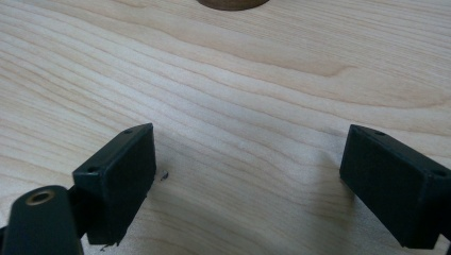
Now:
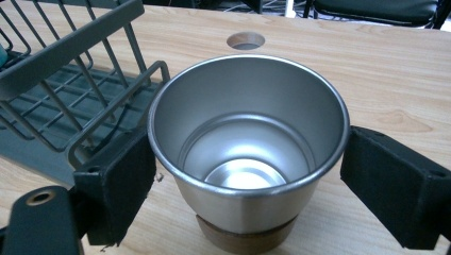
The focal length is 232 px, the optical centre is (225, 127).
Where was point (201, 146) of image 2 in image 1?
out of view
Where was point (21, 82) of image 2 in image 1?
moved
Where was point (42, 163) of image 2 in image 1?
out of view
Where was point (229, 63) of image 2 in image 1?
out of view
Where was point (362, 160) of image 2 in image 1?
on the gripper
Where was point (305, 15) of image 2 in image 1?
out of view
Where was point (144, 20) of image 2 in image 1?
out of view
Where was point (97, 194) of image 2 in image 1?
on the gripper
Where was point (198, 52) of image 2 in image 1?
out of view
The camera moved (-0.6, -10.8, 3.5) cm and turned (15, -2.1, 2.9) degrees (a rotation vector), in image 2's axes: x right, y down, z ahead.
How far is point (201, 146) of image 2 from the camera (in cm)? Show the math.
Match in image 1: out of view, so can't triangulate
Estimated depth ≈ 13.3 cm
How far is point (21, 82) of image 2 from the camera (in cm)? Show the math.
Match in image 1: it moved, so can't triangulate
Estimated depth ≈ 8.9 cm
